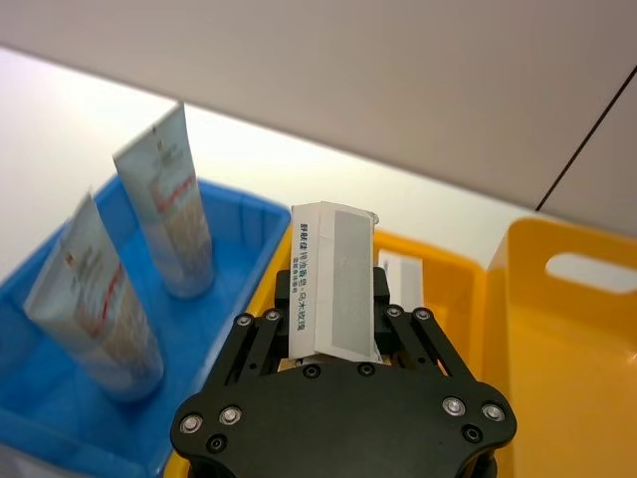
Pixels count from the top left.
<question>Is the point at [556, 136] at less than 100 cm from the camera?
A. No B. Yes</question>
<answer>B.</answer>
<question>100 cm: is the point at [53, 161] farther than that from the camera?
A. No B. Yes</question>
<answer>A.</answer>
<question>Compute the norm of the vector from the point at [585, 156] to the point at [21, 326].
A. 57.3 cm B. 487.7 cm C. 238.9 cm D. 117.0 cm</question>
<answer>A.</answer>
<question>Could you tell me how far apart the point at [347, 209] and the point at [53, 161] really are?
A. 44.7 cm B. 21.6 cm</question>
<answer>A.</answer>
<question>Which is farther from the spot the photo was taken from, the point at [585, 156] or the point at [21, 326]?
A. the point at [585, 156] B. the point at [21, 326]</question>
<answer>A.</answer>
